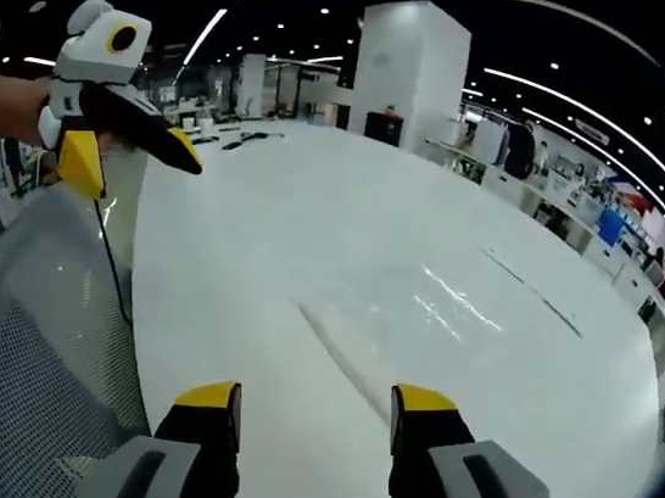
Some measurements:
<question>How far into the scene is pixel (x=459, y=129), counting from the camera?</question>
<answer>2307 mm</answer>
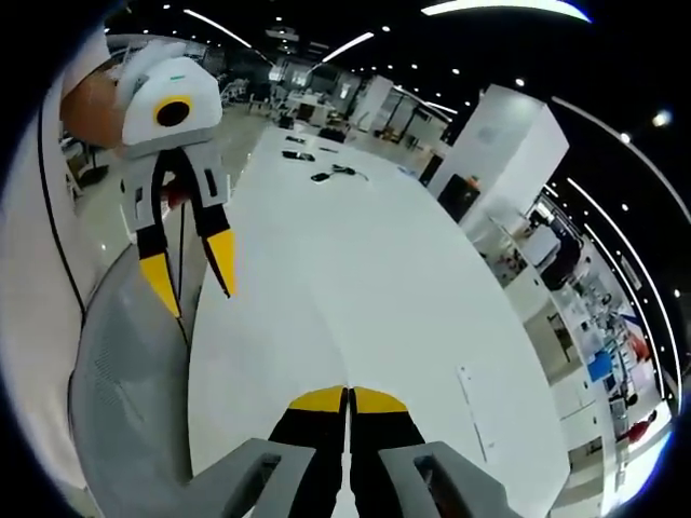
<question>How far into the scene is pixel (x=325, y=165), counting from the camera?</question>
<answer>1046 mm</answer>
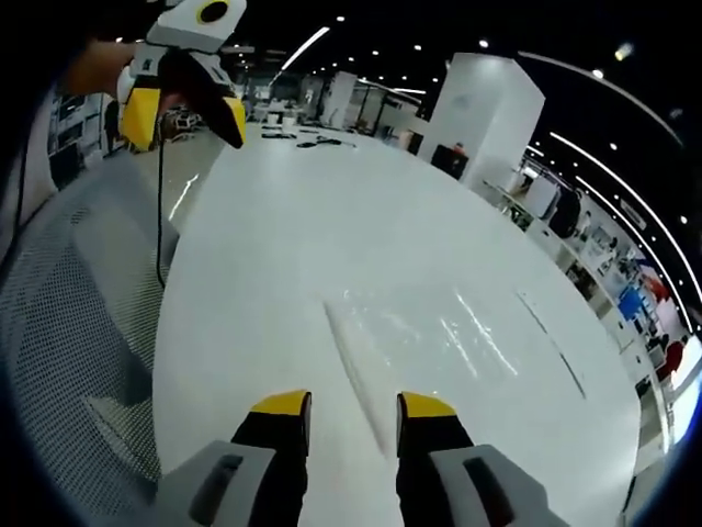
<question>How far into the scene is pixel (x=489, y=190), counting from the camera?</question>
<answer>2545 mm</answer>
